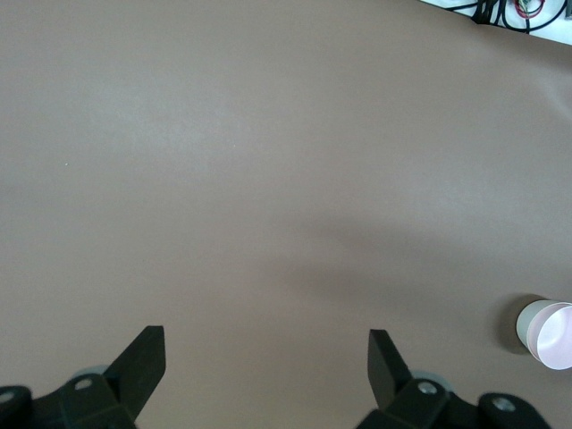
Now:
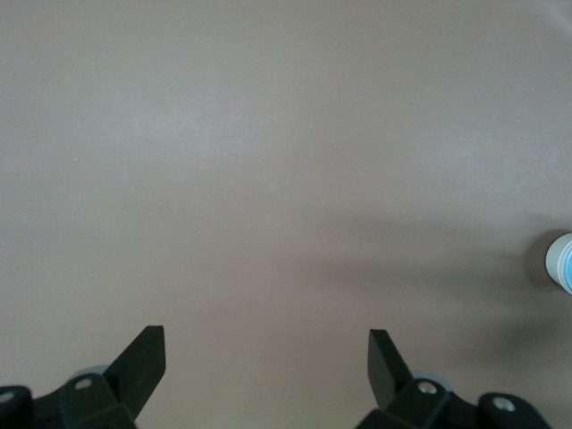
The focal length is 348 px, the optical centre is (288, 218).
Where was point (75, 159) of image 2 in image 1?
[67, 165]
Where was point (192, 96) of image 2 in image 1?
[197, 119]
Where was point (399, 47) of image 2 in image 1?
[406, 103]
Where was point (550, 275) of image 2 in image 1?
[519, 337]
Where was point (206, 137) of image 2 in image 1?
[205, 161]
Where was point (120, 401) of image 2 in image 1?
on the gripper
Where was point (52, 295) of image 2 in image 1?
[20, 301]
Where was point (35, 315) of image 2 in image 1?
out of view
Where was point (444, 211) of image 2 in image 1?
[429, 264]
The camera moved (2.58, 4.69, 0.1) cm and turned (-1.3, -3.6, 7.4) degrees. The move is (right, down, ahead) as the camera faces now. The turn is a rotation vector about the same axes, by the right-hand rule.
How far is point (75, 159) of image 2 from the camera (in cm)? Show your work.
Same point in image 1: (67, 165)
Lens distortion: small
With the camera's turn undone = (67, 165) rotated by (1.3, 3.6, -7.4) degrees = (91, 186)
Shift in y = 186 - 159 = 27 px
Pixels from centre = 186 - 218 = -32 px
Depth = (focal length * move down - pixels from centre * move ahead) / shift = (348 * 4.69 - (-32) * 0.1) / 27 = (1632.12 - (-3.2)) / 27 = 1635.32 / 27 = 60.6 cm
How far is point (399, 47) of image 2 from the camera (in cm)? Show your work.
Same point in image 1: (406, 103)
Lens distortion: small
With the camera's turn undone = (406, 103) rotated by (1.3, 3.6, -7.4) degrees = (415, 75)
Shift in y = 75 - 47 = 28 px
Pixels from centre = 75 - 218 = -143 px
Depth = (focal length * move down - pixels from centre * move ahead) / shift = (348 * 4.69 - (-143) * 0.1) / 28 = (1632.12 - (-14.3)) / 28 = 1646.42 / 28 = 58.8 cm
